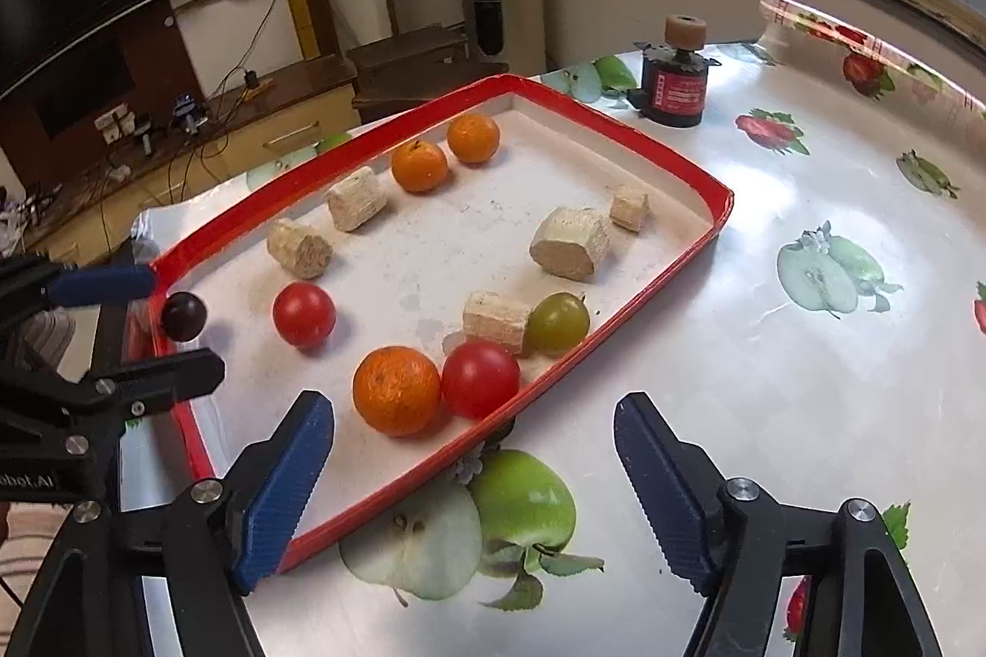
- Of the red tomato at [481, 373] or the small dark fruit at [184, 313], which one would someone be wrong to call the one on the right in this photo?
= the small dark fruit
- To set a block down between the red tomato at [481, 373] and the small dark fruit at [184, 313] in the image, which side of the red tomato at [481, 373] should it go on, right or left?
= left
